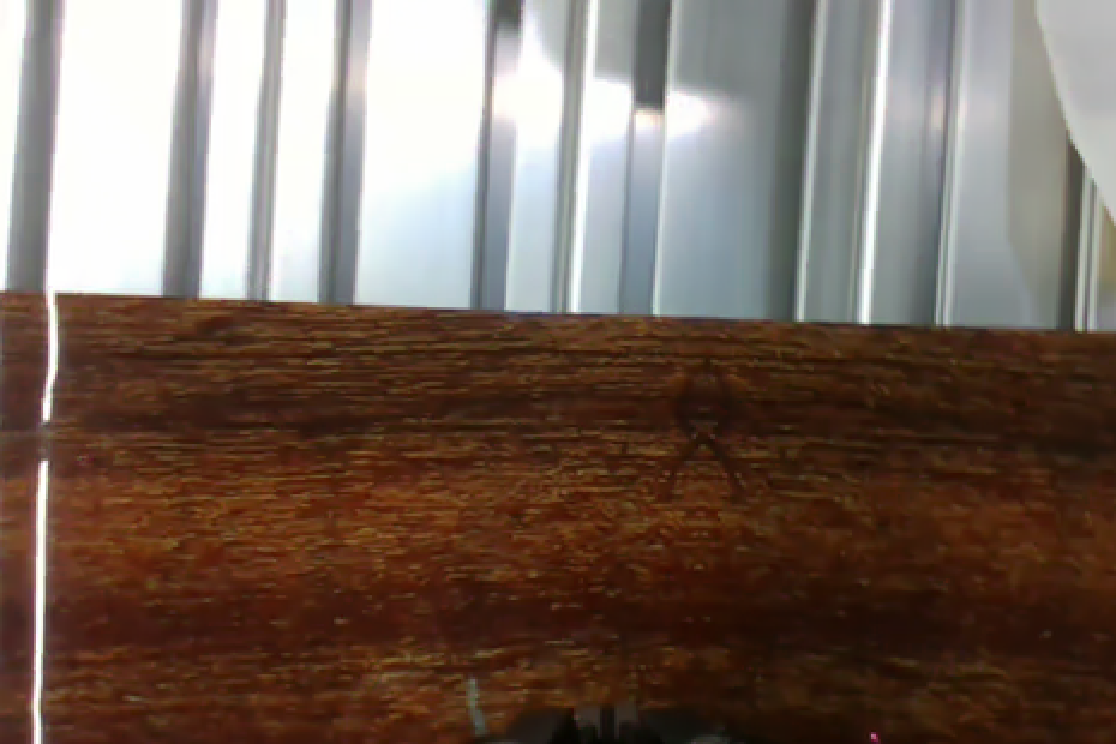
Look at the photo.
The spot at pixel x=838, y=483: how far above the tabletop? The spot at pixel x=838, y=483 is 0.0 centimeters above the tabletop.
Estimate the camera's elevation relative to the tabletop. The camera is 29.1 centimeters above the tabletop.
